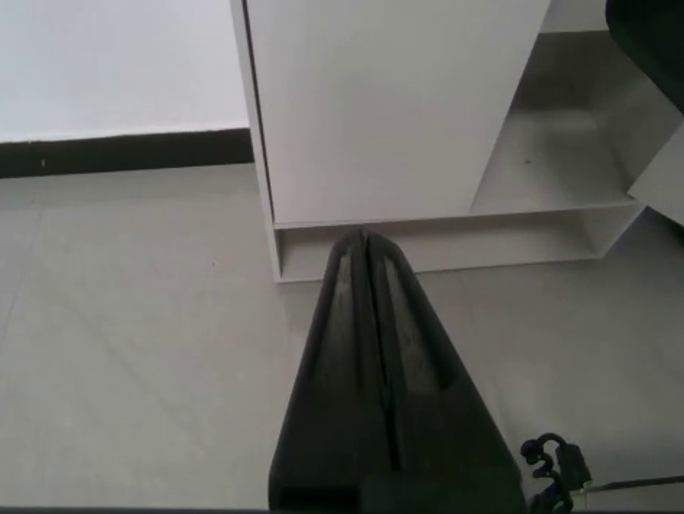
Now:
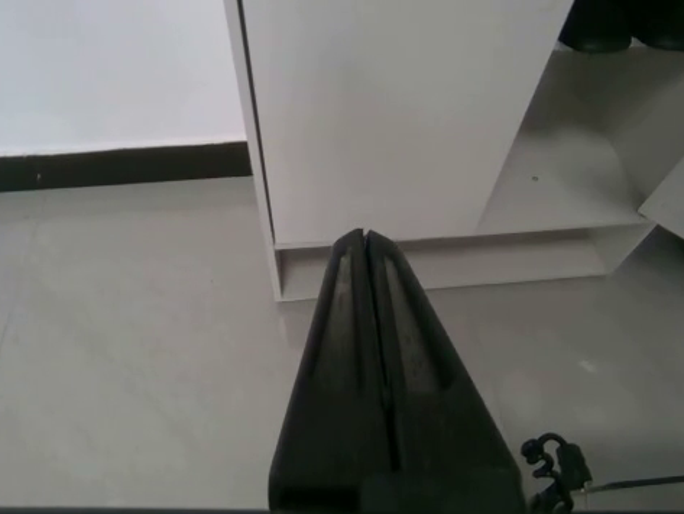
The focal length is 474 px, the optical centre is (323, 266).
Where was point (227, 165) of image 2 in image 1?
[230, 152]
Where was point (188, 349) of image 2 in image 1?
[190, 329]
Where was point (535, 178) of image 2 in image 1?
[527, 162]
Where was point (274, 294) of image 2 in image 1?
[273, 275]
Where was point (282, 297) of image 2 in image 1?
[282, 278]
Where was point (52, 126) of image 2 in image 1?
[56, 113]
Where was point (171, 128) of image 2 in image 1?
[172, 115]
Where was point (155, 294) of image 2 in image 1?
[157, 277]
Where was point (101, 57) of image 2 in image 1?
[104, 44]
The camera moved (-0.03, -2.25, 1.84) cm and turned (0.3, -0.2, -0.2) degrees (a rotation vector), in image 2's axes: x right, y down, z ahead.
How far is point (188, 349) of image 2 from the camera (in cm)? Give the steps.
In image 1: (190, 329)
Lens distortion: small
With the camera's turn undone = (190, 329) rotated by (-0.3, 0.2, 0.2) degrees = (191, 331)
Shift in y = 331 − 349 = -18 px
Pixels from centre = 331 − 266 = 65 px
Depth = (focal length × move down − pixels from centre × move ahead) ÷ shift = (474 × (-2.25) − 65 × 1.84) ÷ (-18) = (-1066.5 − 119.6) ÷ (-18) = -1186.1 ÷ (-18) = 65.9 cm
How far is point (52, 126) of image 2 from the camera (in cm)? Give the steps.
In image 1: (56, 113)
Lens distortion: small
With the camera's turn undone = (56, 113) rotated by (-0.3, 0.2, 0.2) degrees = (59, 115)
Shift in y = 115 − 126 = -11 px
Pixels from centre = 115 − 266 = -151 px
Depth = (focal length × move down − pixels from centre × move ahead) ÷ shift = (474 × (-2.25) − (-151) × 1.84) ÷ (-11) = (-1066.5 − (-277.84)) ÷ (-11) = -788.66 ÷ (-11) = 71.7 cm
